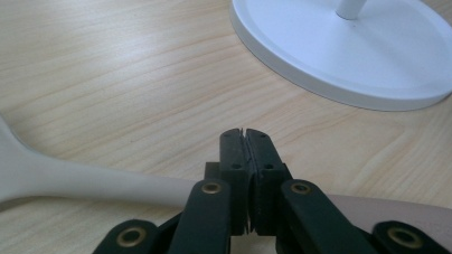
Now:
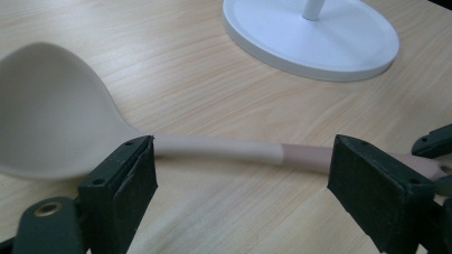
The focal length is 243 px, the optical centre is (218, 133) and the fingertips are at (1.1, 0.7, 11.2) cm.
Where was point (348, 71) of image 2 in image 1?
[400, 98]
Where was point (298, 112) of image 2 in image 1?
[332, 160]
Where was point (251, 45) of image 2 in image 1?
[266, 52]
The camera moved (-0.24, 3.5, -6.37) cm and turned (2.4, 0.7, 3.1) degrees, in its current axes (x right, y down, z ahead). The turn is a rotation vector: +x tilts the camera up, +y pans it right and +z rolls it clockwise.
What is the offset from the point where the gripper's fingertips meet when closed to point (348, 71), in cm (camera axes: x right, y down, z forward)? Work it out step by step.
Same point in image 1: (400, 98)
Lens distortion: small
With the camera's turn undone = (400, 98) rotated by (-2.4, -0.7, -3.1) degrees = (393, 99)
Disparity in x = 393 - 348 = 45 px
Pixels from centre = 393 - 218 = 175 px
Depth = (focal length · move right - pixels from centre · move ahead) / disparity = (243 · (-0.24) - 175 · (-6.37)) / 45 = (-58.32 - (-1114.75)) / 45 = 1056.43 / 45 = 23.5 cm
Right of the camera ≈ 12.7 cm
Down from the camera ≈ -6.2 cm
Offset = (right, down, depth) - fingertips = (12.7, -6.2, 23.5) - (1.1, 0.7, 11.2) = (11.6, -6.9, 12.3) cm
Between the fingers? no
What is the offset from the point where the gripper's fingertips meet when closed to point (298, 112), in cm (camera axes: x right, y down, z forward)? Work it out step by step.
Same point in image 1: (332, 160)
Lens distortion: small
With the camera's turn undone = (332, 160) rotated by (-2.4, -0.7, -3.1) degrees = (331, 164)
Disparity in y = 164 - 112 = 52 px
Pixels from centre = 164 - 133 = 31 px
Depth = (focal length · move down - pixels from centre · move ahead) / disparity = (243 · 3.5 - 31 · (-6.37)) / 52 = (850.5 - (-197.47)) / 52 = 1047.97 / 52 = 20.2 cm
Right of the camera = (x - centre x) · depth / focal length = (298 - 218) · 20.2 / 243 = 6.7 cm
Down from the camera = (y - centre y) · depth / focal length = (112 - 133) · 20.2 / 243 = -1.7 cm
Offset = (right, down, depth) - fingertips = (6.7, -1.7, 20.2) - (1.1, 0.7, 11.2) = (5.6, -2.4, 9.0) cm
Between the fingers? no
